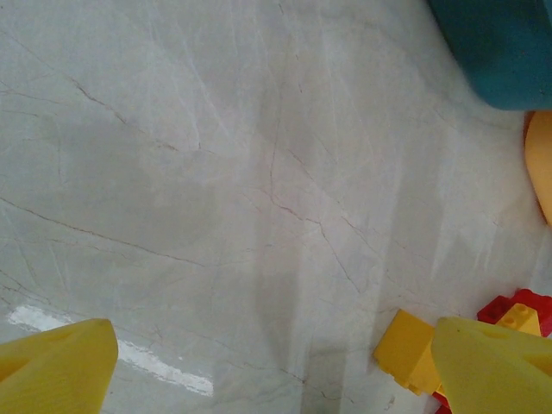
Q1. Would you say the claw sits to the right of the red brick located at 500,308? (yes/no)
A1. No

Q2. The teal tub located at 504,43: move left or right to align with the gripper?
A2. Left

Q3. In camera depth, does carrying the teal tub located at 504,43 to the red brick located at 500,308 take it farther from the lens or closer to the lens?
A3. Farther

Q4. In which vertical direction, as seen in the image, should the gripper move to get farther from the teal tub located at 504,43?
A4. Down

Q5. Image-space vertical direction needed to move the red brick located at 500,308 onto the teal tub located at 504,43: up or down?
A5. Up

